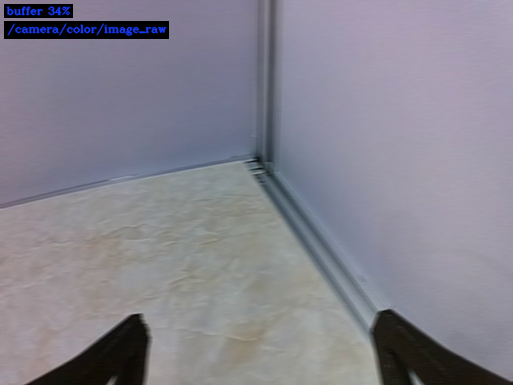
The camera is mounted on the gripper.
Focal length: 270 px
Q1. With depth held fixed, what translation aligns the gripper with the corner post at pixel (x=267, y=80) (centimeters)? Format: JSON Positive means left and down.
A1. {"left_cm": -1.7, "down_cm": -7.5}

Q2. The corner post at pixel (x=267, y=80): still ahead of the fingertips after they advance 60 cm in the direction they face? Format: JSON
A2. {"answer": false}

